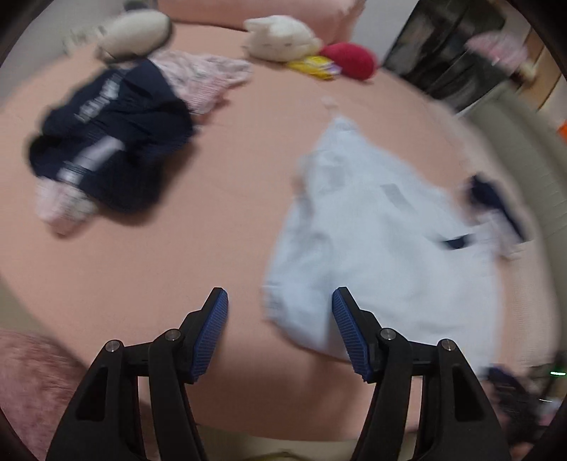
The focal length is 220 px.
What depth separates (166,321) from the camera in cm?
12.1

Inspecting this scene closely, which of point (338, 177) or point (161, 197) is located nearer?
point (161, 197)

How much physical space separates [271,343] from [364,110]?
1.525 feet

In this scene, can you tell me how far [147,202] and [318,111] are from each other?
0.293 metres

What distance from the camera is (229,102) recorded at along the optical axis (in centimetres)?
25.1

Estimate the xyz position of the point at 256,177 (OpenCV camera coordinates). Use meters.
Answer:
(-0.021, -0.056, 0.200)

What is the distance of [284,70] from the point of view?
0.378 metres

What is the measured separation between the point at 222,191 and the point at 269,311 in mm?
105

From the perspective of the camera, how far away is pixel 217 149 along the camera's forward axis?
202 mm

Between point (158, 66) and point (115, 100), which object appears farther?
point (158, 66)

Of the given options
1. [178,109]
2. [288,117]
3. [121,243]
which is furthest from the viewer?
[288,117]

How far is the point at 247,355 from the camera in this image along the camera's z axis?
12.8cm

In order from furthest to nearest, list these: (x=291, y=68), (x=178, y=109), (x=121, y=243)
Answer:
1. (x=291, y=68)
2. (x=178, y=109)
3. (x=121, y=243)

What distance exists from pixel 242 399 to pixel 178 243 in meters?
0.116

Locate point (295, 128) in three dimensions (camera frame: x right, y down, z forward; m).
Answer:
(0.022, -0.140, 0.262)

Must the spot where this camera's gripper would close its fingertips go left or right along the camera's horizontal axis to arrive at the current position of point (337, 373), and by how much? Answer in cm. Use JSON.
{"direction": "right", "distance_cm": 4.4}

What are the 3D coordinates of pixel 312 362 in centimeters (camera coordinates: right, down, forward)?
(2.4, 8.9, 13.7)

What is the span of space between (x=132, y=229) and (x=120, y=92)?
0.562ft

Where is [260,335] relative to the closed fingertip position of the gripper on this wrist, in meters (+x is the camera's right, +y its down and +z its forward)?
(-0.012, 0.031, 0.007)

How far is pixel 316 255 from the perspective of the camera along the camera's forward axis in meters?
0.154

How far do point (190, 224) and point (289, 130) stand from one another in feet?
0.586

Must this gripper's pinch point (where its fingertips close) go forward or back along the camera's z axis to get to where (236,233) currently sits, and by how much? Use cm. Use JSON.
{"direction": "forward", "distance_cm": 3.6}

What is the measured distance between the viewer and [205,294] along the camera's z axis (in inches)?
5.43

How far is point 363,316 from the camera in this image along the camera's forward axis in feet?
0.284

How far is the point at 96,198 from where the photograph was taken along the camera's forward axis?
122mm

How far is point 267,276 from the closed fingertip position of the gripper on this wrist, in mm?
29

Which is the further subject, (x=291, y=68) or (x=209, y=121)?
(x=291, y=68)
